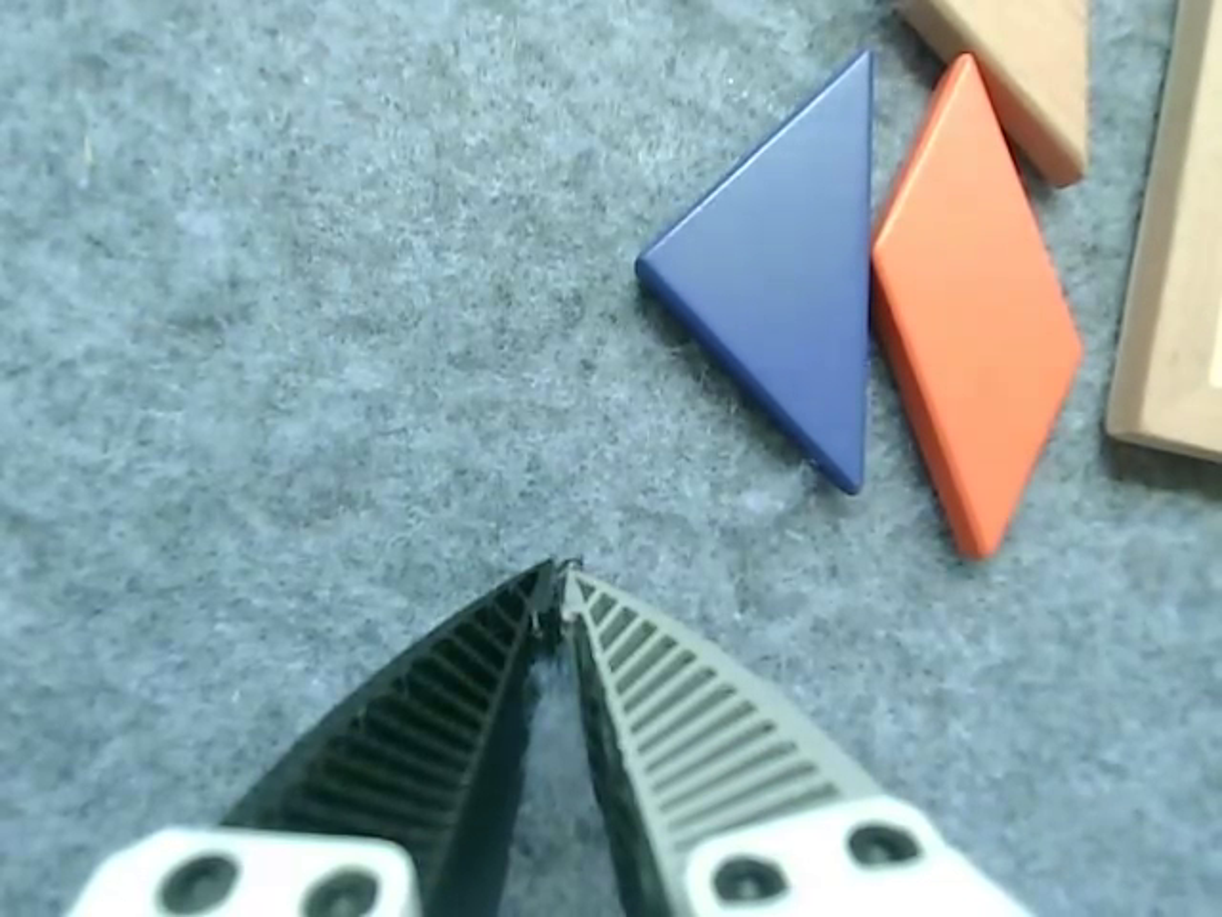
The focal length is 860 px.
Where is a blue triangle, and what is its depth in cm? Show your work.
Position in the image: (760, 268)
Edges: (636, 267), (867, 272)
Size in the image = sqrt((867 - 636)^2 + (272 - 267)^2) = 231 px
Real size: about 3.4 cm
Distance from the camera = focal length * real size / size in the image = 860 * 3.4 / 231 = 12.7 cm
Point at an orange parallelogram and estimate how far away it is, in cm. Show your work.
Position in the image: (974, 323)
Edges: (880, 341), (1055, 275)
Size in the image = sqrt((1055 - 880)^2 + (341 - 275)^2) = 187 px
Real size: about 2.7 cm
Distance from the camera = focal length * real size / size in the image = 860 * 2.7 / 187 = 12.4 cm
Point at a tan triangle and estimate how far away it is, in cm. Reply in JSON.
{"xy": [1028, 46], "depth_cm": 12.7}
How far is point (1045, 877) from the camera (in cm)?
13.2
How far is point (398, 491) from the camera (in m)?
0.131
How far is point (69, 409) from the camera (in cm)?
12.9
